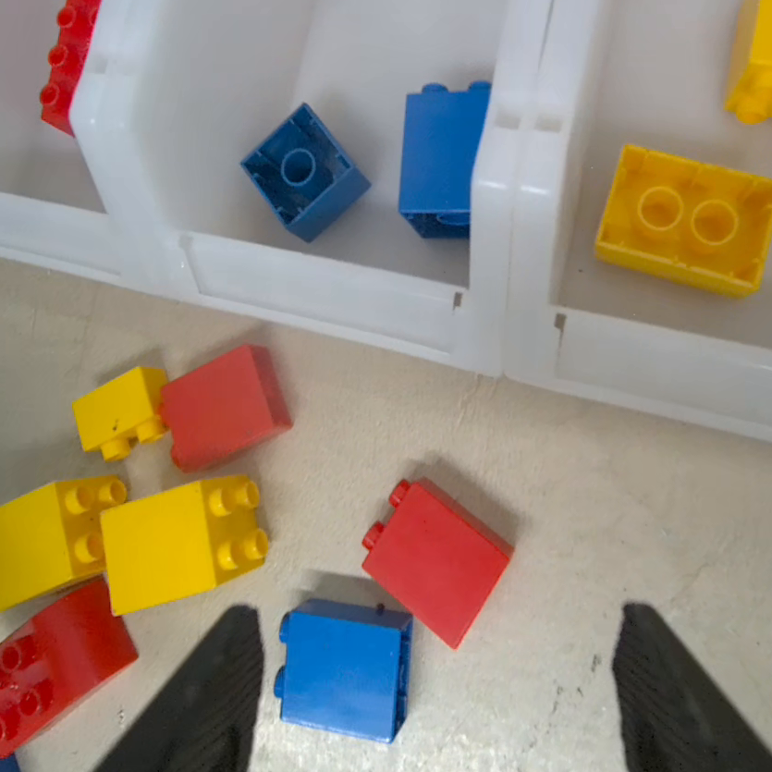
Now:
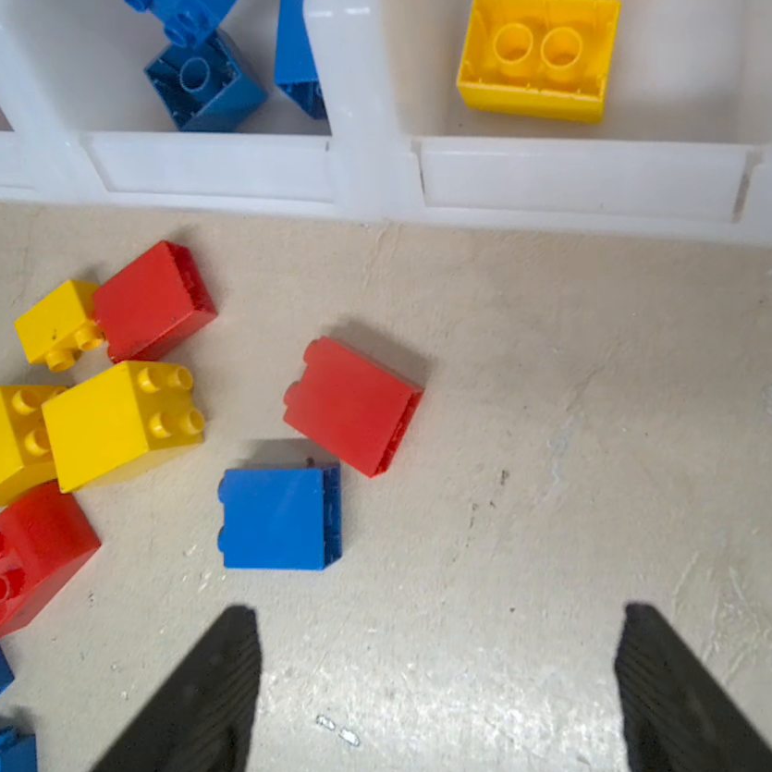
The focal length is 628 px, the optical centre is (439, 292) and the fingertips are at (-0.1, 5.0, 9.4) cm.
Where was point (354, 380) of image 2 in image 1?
[446, 536]
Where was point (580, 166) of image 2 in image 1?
[741, 373]
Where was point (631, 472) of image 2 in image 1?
[738, 683]
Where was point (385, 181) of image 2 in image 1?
[515, 346]
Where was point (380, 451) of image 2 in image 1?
[467, 622]
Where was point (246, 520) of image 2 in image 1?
[309, 668]
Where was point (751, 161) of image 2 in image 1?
out of view
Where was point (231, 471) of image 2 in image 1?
[297, 611]
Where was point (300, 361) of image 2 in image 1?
[385, 500]
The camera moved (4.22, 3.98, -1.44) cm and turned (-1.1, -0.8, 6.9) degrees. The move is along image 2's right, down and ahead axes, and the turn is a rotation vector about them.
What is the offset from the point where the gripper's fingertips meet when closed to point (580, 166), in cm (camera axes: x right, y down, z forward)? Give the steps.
Same point in image 1: (741, 373)
Lens distortion: small
Corrected for the turn = (741, 373) rotated by (1.1, 0.8, -6.9) degrees = (758, 324)
Shift in x = 758 − 580 = 178 px
Pixels from centre = 758 − 439 = 319 px
Depth = (focal length × move right − pixels from centre × move ahead) ÷ shift = (628 × 4.22 − 319 × (-1.44)) ÷ 178 = (2650.16 − (-459.36)) ÷ 178 = 3109.52 ÷ 178 = 17.5 cm
Right of the camera ≈ 3.9 cm
Down from the camera ≈ -3.3 cm
From the fingertips = (right, down, depth) − fingertips = (3.9, -3.3, 17.5) − (-0.1, 5.0, 9.4) = (4.0, -8.3, 8.1) cm
Between the fingers? no
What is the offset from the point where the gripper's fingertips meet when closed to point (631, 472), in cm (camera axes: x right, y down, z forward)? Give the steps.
Same point in image 1: (738, 683)
Lens distortion: small
Corrected for the turn = (738, 683) rotated by (1.1, 0.8, -6.9) degrees = (789, 630)
Shift in x = 789 − 631 = 158 px
Pixels from centre = 789 − 439 = 350 px
Depth = (focal length × move right − pixels from centre × move ahead) ÷ shift = (628 × 4.22 − 350 × (-1.44)) ÷ 158 = (2650.16 − (-504)) ÷ 158 = 3154.16 ÷ 158 = 20.0 cm
Right of the camera ≈ 6.1 cm
Down from the camera ≈ 5.4 cm
From the fingertips = (right, down, depth) − fingertips = (6.1, 5.4, 20.0) − (-0.1, 5.0, 9.4) = (6.2, 0.4, 10.6) cm
Between the fingers? no
